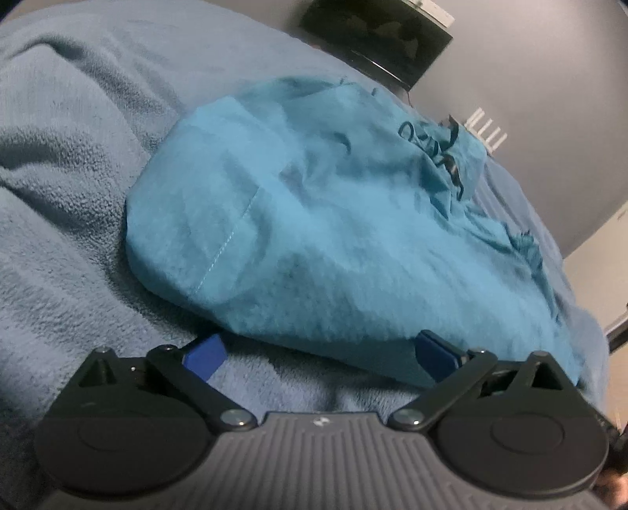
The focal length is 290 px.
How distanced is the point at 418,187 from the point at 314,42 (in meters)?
1.69

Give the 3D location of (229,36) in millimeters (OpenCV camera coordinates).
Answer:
(-200, -481, 463)

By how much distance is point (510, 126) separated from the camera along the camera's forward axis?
152.3 centimetres

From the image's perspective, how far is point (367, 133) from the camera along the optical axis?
30.2 cm

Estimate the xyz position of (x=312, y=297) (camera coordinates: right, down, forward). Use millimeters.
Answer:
(-5, 18, 151)

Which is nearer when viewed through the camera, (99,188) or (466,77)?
(99,188)

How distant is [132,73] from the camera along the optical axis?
19.7 cm

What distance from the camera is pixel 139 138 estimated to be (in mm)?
167

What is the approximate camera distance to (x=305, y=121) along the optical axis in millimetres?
283

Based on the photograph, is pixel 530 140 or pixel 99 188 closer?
pixel 99 188

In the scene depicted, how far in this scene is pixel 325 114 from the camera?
11.35 inches

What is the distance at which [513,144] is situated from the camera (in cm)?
159.3

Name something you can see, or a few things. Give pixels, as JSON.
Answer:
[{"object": "teal garment", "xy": [314, 243]}, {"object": "grey-blue blanket", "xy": [60, 203]}]

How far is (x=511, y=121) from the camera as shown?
1500 millimetres

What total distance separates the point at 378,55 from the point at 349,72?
0.99 meters

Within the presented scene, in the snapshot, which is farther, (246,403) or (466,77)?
(466,77)

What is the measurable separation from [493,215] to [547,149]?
1684mm

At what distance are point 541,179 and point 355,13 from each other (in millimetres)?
1726
